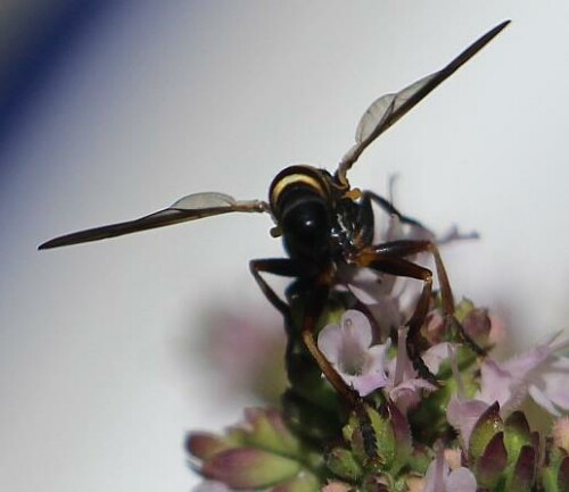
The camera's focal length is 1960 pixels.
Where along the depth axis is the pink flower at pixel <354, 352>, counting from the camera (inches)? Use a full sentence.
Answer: The range from the camera to the pink flower at pixel <354, 352> is 3.2 inches.
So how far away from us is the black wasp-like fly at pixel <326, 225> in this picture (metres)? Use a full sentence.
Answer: The estimated depth of the black wasp-like fly at pixel <326, 225> from the camera is 0.082 metres.
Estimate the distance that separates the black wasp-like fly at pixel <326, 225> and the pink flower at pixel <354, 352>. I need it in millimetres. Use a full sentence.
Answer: The actual distance between the black wasp-like fly at pixel <326, 225> and the pink flower at pixel <354, 352> is close to 6 millimetres.
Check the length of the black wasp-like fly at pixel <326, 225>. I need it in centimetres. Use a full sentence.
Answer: Lengthwise, the black wasp-like fly at pixel <326, 225> comes in at around 2.2 centimetres.
